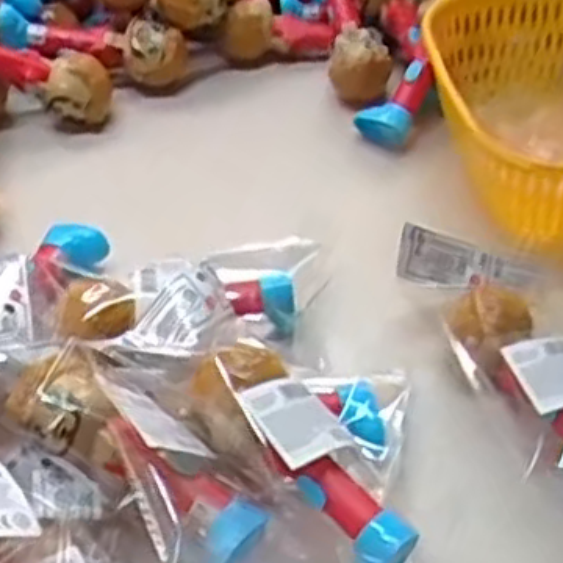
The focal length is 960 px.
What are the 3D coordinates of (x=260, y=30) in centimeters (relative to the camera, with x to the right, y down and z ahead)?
(-1.5, -18.1, 70.4)

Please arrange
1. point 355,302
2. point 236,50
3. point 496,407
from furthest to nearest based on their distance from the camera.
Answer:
1. point 236,50
2. point 355,302
3. point 496,407

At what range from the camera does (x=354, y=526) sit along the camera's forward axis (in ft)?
1.31

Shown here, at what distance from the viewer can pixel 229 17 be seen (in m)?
0.70

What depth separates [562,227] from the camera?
0.57 metres

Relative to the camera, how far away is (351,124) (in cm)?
65.6

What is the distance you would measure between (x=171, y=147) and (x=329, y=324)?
0.21 meters

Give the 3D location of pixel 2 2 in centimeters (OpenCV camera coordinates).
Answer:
(-18.7, -18.7, 66.1)

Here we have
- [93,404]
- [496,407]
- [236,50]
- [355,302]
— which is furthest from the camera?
[236,50]

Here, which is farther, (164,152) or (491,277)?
(164,152)

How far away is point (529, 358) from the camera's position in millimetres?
460

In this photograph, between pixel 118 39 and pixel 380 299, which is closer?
pixel 380 299

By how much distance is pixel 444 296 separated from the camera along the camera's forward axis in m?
0.51

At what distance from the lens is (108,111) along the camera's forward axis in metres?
0.67

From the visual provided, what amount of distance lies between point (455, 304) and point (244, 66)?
319 millimetres

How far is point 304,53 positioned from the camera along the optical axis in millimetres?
717

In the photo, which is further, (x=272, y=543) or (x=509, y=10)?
(x=509, y=10)

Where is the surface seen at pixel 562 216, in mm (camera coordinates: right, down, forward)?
(164, -38, 556)

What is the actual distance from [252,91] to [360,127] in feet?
0.31

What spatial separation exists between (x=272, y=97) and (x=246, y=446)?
1.122 ft

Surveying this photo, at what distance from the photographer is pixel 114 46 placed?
67.3cm

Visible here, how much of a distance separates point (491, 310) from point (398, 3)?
29.1 centimetres

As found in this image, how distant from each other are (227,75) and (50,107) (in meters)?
0.13
